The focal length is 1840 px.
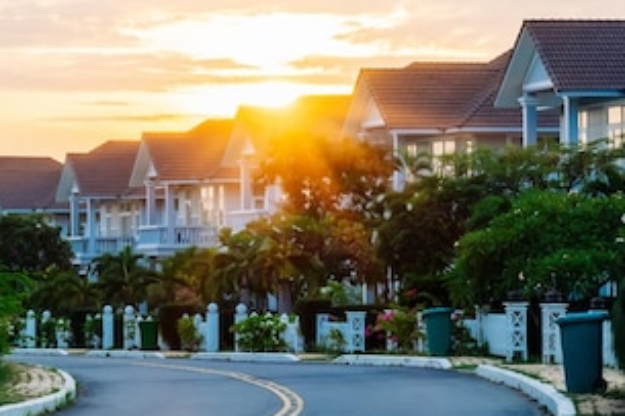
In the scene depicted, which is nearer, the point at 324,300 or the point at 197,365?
the point at 197,365

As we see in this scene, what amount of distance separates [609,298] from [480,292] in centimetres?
704

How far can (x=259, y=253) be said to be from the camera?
61.0m

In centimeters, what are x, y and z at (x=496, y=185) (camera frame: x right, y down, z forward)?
(551, -67, 5500)

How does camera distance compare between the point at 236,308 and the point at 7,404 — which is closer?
the point at 7,404

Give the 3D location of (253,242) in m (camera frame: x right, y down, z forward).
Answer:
(-2.02, 1.18, 62.45)

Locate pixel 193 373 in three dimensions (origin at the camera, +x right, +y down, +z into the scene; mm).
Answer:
(-2775, 3876, 42867)

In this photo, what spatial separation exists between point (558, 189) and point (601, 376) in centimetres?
2476

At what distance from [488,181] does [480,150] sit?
1.15 metres

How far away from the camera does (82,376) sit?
141ft

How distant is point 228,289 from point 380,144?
8470mm

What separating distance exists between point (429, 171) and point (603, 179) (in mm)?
12427

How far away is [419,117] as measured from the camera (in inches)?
2698

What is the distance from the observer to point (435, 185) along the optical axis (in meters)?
56.2

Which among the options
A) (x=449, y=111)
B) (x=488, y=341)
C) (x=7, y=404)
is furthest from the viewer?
(x=449, y=111)

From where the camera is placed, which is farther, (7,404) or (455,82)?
(455,82)

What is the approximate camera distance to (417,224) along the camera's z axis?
56037 millimetres

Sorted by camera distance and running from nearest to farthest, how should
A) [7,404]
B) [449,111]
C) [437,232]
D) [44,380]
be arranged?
[7,404], [44,380], [437,232], [449,111]

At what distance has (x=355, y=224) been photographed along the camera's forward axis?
63.2m

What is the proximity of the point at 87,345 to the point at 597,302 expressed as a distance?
123ft

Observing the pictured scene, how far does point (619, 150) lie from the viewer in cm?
5327

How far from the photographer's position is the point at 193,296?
232 ft

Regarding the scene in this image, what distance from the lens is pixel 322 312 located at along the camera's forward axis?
58.4 m
